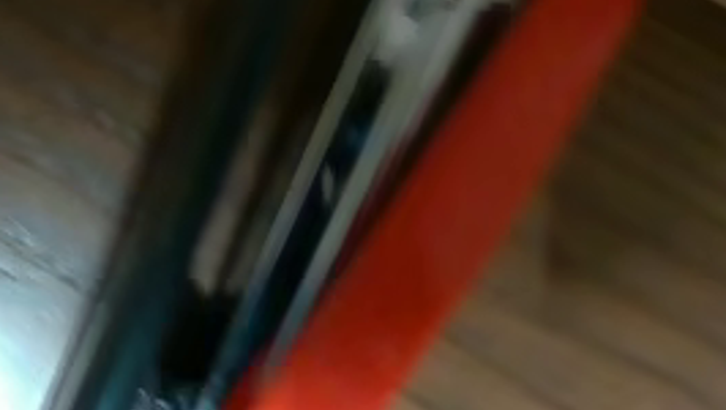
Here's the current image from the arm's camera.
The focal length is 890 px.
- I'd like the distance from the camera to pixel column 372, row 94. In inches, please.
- Approx. 3.7 inches
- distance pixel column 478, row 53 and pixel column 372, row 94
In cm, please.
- Approx. 1.1 centimeters
